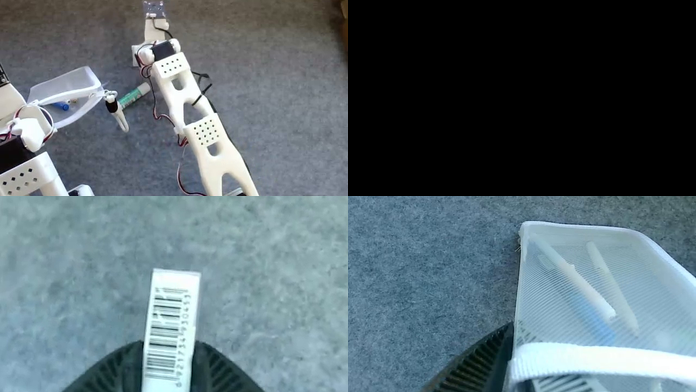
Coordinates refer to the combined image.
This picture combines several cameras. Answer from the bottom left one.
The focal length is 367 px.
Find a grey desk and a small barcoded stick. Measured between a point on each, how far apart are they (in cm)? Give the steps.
Grey desk: at (323, 209), depth ~ 15.3 cm
Small barcoded stick: at (175, 323), depth ~ 12.7 cm
Gap across the image ~ 7.5 cm
Depth gap = 15.3 - 12.7 = 2.6 cm
Total distance = sqrt(gap across the image**2 + depth gap**2) = sqrt(7.5**2 + 2.6**2) = 7.9 cm
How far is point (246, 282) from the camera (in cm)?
15.3
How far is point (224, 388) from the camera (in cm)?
10.7
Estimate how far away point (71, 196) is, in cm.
17.2
